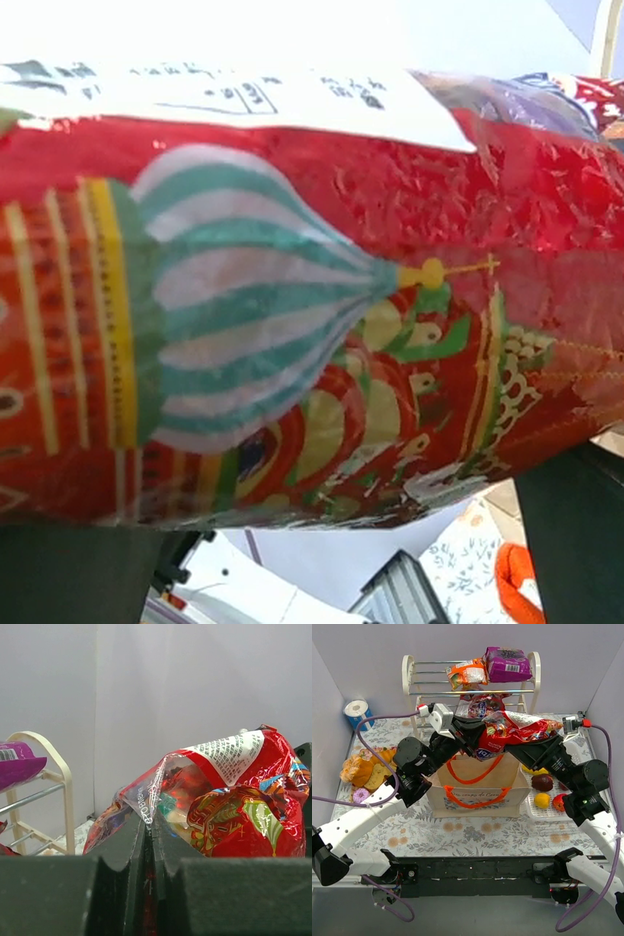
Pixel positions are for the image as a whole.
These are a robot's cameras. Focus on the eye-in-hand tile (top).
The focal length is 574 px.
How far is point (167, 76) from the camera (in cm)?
6.7
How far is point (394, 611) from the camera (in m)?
0.819
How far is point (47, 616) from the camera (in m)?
0.083
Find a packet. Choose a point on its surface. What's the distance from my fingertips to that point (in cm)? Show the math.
Where the fingertips would meet: at (344, 420), depth ≈ 14.9 cm
Packet: at (320, 269), depth ≈ 6.4 cm
Ahead = object depth − fingertip depth = 6.4 − 14.9 = -8.5 cm
Right of the fingertips ≈ -0.2 cm
Down from the fingertips ≈ -2.8 cm
Total distance = √(ahead² + right² + down²) = √((-8.5)² + (-0.2)² + (-2.8)²) = 9.0 cm
